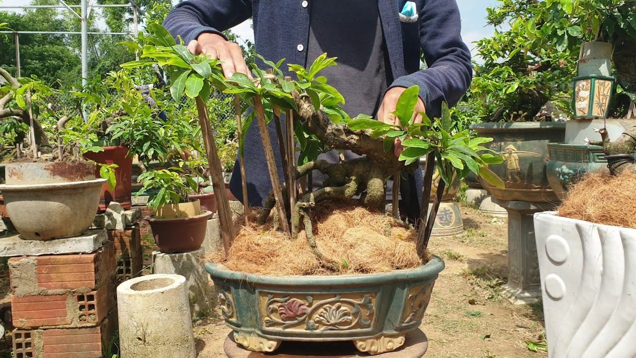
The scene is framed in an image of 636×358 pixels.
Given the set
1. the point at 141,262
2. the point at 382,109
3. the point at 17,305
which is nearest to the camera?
the point at 382,109

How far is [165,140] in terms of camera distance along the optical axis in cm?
400

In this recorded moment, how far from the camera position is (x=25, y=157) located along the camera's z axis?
118 inches

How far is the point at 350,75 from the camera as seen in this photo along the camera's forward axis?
158 centimetres

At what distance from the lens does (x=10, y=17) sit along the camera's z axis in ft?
86.7

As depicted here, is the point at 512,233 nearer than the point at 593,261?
No

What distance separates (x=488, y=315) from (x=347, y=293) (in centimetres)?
323

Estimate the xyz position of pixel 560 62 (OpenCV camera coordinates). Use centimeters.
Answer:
(205, -98, 427)

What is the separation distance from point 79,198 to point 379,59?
2.08 meters

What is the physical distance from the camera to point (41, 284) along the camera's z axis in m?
2.90

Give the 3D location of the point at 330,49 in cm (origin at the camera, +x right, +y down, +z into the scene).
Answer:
(4, -41, 159)

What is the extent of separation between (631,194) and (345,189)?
3.24ft

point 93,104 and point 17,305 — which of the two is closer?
point 17,305

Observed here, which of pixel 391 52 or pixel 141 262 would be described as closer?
pixel 391 52

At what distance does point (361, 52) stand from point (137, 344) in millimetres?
2128

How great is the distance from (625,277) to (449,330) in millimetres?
2169

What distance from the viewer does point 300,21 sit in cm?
155

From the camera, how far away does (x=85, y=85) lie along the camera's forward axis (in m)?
3.95

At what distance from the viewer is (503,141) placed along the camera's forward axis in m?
3.88

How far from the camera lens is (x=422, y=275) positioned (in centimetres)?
111

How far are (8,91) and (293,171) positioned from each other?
278 centimetres

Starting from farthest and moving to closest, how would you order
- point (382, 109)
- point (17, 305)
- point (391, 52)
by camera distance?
1. point (17, 305)
2. point (391, 52)
3. point (382, 109)

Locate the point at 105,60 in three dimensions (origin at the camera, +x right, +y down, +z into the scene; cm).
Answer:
(-1034, -573, 2444)
